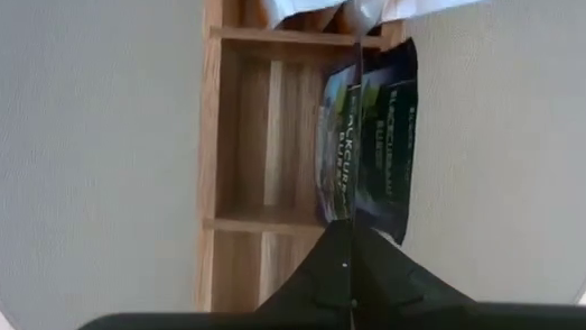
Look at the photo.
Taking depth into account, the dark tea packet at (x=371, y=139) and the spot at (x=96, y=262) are 17.3 centimetres apart.
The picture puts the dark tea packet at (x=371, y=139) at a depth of 12.9 centimetres.
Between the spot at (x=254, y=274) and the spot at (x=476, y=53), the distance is 16.6 centimetres.
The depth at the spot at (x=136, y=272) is 20.8 centimetres.
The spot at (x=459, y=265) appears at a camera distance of 19.5 centimetres.
